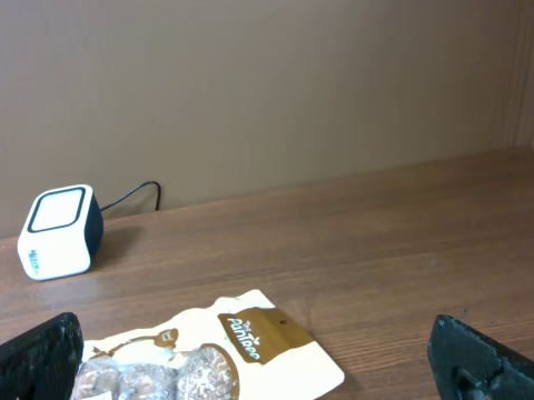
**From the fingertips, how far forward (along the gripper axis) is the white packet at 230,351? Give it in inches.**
Estimated 5.6 in.

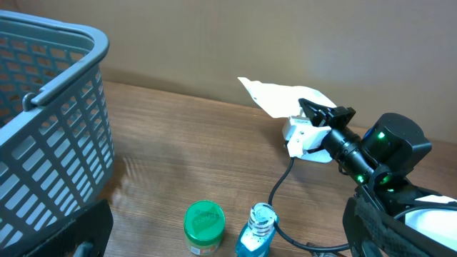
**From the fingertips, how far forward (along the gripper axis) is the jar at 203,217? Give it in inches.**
Estimated 7.7 in.

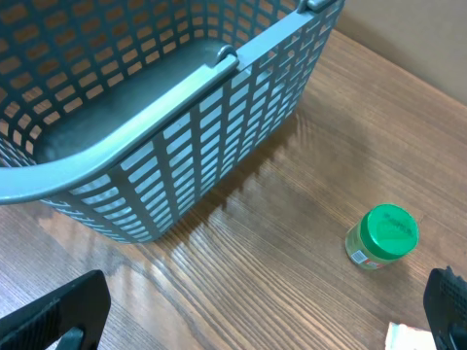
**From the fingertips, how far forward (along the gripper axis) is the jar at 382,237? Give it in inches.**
Estimated 9.2 in.

